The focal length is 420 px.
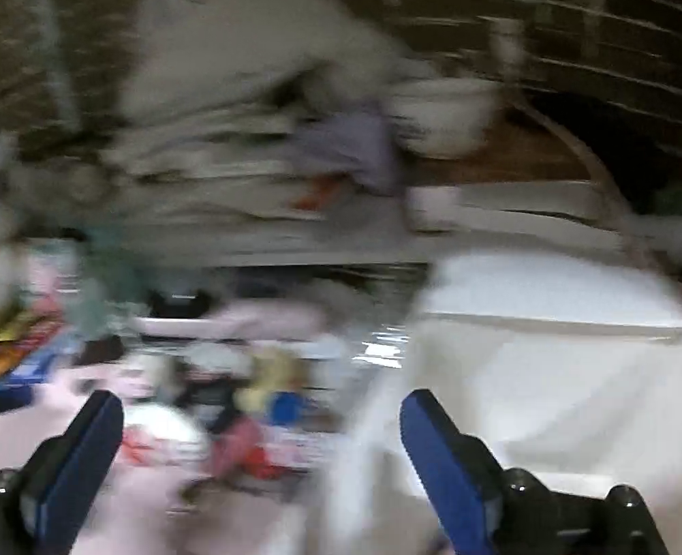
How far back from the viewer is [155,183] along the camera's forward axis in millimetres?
463

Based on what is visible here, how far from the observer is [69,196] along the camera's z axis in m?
0.533

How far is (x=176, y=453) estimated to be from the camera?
0.250 meters

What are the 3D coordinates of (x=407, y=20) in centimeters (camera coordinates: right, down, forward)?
(11.6, -38.1, 53.9)

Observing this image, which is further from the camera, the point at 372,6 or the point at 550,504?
the point at 372,6

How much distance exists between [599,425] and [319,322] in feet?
0.838

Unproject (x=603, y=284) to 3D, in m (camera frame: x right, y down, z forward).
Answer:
(0.142, 0.003, 0.191)

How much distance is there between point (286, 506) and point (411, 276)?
0.213 m

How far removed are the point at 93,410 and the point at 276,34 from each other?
479 millimetres

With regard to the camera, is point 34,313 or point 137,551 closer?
point 137,551

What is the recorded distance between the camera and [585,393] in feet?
0.644

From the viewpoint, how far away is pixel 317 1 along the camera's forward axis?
45.0 centimetres

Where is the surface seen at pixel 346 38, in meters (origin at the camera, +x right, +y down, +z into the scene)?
(0.017, -0.281, 0.438)

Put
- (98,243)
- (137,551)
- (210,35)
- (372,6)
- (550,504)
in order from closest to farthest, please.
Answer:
(550,504), (137,551), (98,243), (210,35), (372,6)

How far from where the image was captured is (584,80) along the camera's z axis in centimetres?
51.3

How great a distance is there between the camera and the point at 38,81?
0.707 m

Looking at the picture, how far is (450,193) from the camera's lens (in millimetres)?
329

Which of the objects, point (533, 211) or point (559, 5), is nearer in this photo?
point (533, 211)

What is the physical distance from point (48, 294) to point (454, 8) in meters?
0.681

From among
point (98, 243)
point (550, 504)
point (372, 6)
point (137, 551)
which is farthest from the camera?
point (372, 6)

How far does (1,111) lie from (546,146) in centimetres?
119.9

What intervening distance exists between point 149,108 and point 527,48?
55.0cm

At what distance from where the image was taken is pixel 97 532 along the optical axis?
220 millimetres
